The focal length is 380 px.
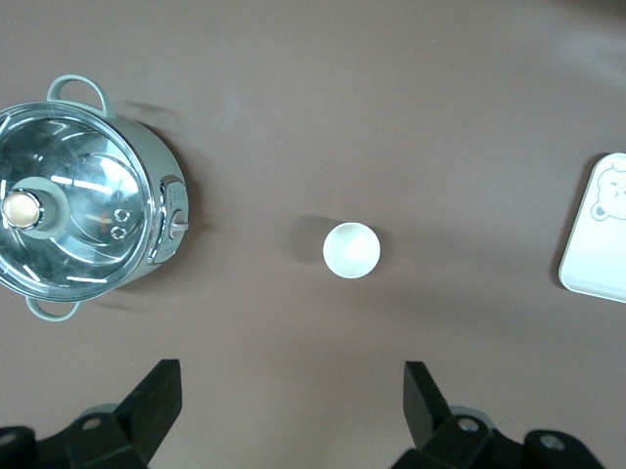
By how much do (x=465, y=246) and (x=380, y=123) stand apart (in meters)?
0.233

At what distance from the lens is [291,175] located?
58.0 centimetres

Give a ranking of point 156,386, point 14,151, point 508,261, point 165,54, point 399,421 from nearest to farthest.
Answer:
point 156,386
point 14,151
point 165,54
point 508,261
point 399,421

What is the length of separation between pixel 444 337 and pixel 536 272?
18.0cm

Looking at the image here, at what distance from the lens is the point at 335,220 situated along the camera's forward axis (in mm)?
590

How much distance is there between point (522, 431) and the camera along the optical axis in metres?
0.646

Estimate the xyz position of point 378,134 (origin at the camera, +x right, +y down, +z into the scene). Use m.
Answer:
(0.093, -0.157, 0.570)

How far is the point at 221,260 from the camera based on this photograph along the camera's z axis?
0.601 metres

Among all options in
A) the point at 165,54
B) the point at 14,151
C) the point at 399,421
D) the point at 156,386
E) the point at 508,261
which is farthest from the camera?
the point at 399,421

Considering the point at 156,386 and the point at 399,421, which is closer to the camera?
the point at 156,386

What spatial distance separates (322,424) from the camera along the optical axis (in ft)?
2.114

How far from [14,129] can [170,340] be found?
1.199 feet

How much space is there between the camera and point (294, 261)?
1.970ft

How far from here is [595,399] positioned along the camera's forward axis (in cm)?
63.7

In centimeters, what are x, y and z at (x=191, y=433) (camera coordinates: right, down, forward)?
(-21.5, 33.5, 64.8)

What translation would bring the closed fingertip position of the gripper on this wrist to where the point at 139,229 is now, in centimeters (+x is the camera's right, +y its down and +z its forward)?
(-21.4, -7.4, 31.6)

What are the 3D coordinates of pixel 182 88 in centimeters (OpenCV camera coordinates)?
(-19.8, -22.3, 56.0)

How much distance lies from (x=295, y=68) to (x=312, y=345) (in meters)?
0.431

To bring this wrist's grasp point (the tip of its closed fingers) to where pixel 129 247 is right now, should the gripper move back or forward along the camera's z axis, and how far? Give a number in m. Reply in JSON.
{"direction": "forward", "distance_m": 0.320}

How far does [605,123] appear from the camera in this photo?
1.862 ft

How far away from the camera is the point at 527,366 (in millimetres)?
628

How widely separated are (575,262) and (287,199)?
18.22 inches

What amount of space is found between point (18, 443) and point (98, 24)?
24.56 inches

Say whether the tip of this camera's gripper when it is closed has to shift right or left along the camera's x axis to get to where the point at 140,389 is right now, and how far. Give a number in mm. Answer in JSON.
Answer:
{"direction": "left", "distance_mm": 49}

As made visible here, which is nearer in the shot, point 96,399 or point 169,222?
point 169,222

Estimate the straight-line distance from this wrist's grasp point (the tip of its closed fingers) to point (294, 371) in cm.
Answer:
49.2
